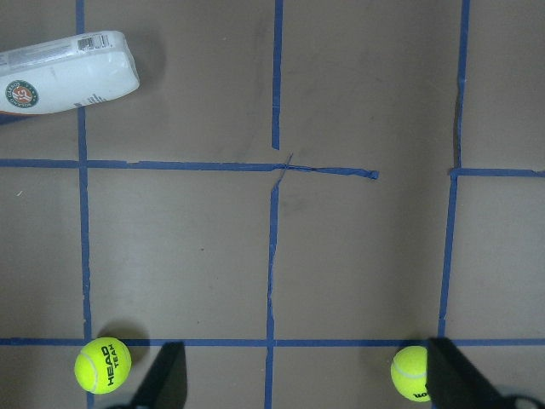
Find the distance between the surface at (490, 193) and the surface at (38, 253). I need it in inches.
around 24 in

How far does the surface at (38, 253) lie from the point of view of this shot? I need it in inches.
around 20 in

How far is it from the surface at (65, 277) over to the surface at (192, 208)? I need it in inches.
around 8 in

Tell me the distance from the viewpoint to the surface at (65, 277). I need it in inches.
around 20 in

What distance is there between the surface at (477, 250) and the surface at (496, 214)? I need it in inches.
around 2 in

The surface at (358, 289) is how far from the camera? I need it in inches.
around 21 in

